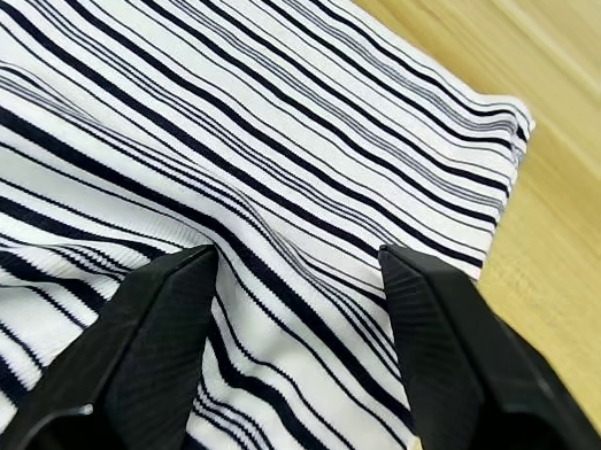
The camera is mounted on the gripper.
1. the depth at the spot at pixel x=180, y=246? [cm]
9.7
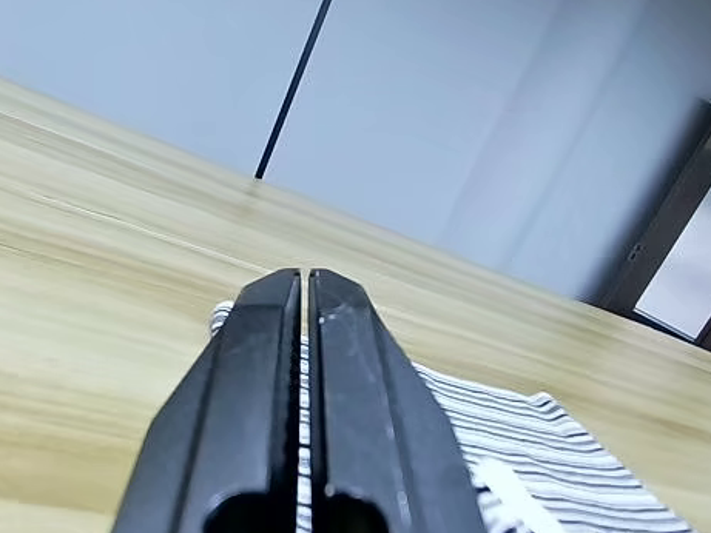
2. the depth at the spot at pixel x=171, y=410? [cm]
6.1
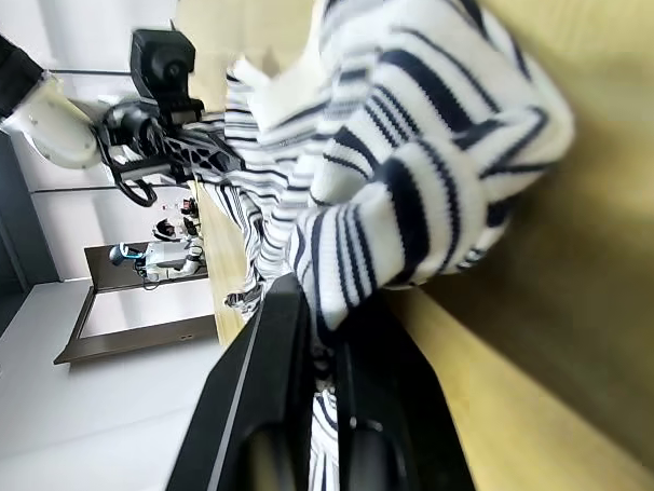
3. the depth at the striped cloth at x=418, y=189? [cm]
6.2
